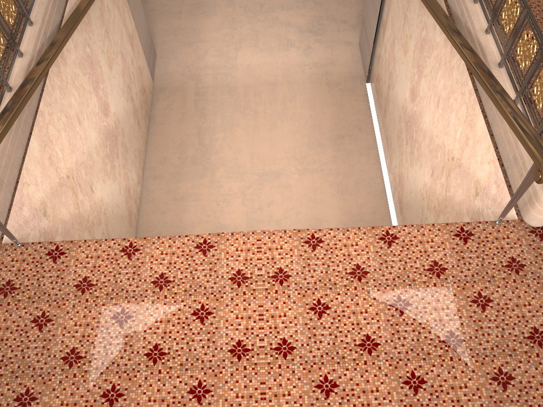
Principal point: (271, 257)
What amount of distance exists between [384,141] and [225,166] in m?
2.64

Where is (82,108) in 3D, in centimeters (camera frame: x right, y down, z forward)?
(-214, -168, 529)

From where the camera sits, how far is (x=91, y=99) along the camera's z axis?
5575 mm

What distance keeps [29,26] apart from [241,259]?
320cm

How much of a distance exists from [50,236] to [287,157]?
4343 millimetres

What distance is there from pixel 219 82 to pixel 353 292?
21.4ft

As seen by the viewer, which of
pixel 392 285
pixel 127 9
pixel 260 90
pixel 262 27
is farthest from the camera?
pixel 262 27

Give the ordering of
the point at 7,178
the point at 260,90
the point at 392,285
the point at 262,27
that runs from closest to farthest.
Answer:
the point at 392,285
the point at 7,178
the point at 260,90
the point at 262,27

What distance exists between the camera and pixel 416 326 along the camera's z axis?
3199mm

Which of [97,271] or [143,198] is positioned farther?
[143,198]

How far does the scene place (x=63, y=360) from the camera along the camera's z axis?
3.16 m

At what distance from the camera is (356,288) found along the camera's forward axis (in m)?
3.35

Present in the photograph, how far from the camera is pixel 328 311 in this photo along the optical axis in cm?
327

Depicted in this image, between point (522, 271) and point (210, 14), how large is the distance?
8.59 meters

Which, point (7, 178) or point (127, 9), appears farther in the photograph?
point (127, 9)

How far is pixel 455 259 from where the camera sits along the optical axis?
343cm

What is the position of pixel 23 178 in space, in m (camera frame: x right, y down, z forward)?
(-2.11, -0.66, 3.96)

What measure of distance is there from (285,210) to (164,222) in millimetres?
1887

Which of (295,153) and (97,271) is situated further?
(295,153)

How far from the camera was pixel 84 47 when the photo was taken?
544cm

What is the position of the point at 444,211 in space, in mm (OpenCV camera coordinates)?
(1891, -503, 5119)

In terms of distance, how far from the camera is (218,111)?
326 inches

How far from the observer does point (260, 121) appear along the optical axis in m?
8.15
